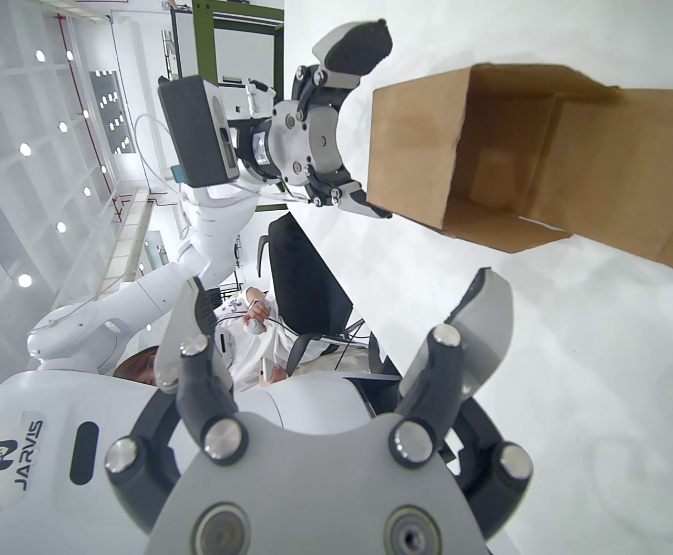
<question>How far is the spot at (397, 228) away from the spot at (273, 360)? [centimeters] Return JSON.</question>
<answer>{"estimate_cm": 74.8}</answer>
<question>How far is the spot at (397, 228) from where the picture was taken? [centimeters] Return JSON.</question>
<answer>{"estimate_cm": 31.1}</answer>
<question>From the camera, how far is the spot at (273, 360)? [centimeters] Return JSON.</question>
<answer>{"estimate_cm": 88.2}</answer>
